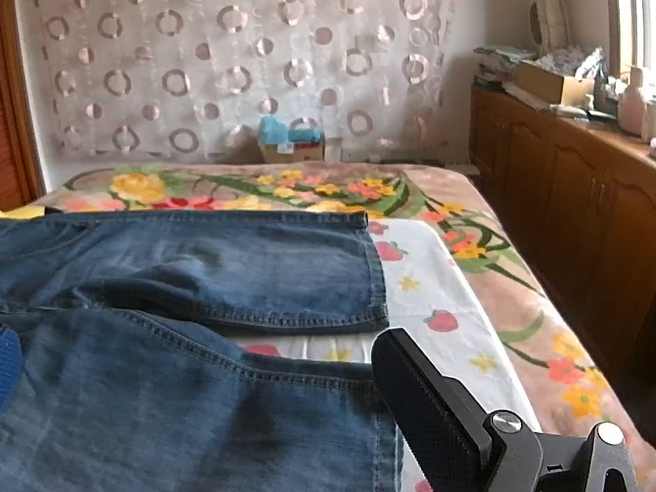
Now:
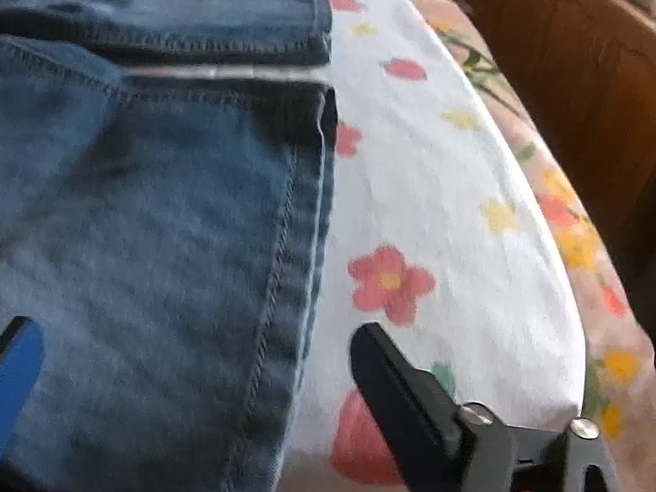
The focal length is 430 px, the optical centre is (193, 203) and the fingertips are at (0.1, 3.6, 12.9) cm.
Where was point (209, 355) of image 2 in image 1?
out of view
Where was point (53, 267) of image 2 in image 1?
out of view
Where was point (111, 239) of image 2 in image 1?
[277, 491]
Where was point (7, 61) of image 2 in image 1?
[149, 337]
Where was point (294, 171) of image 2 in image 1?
[380, 432]
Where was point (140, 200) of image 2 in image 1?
[292, 466]
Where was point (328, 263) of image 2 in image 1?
[404, 487]
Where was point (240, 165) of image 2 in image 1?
[348, 434]
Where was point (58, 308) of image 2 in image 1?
out of view
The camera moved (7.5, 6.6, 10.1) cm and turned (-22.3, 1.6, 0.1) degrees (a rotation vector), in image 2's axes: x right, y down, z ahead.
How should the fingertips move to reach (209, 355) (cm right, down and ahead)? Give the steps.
Same point in image 1: out of view, so can't triangulate
Estimated depth ≈ 13.5 cm
Right of the camera ≈ 0.5 cm
Down from the camera ≈ 5.0 cm
From the fingertips = (right, down, depth) - fingertips = (0.5, 5.0, 13.5) - (0.1, 3.6, 12.9) = (0.4, 1.4, 0.6) cm
Would the fingertips close on that exact spot? maybe
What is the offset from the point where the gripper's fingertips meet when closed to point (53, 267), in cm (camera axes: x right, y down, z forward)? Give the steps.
Same point in image 1: out of view, so can't triangulate
Estimated depth ≈ 15.7 cm
Right of the camera ≈ -5.4 cm
Down from the camera ≈ 2.4 cm
From the fingertips = (right, down, depth) - fingertips = (-5.4, 2.4, 15.7) - (0.1, 3.6, 12.9) = (-5.5, -1.2, 2.8) cm
Would the fingertips close on that exact spot? no
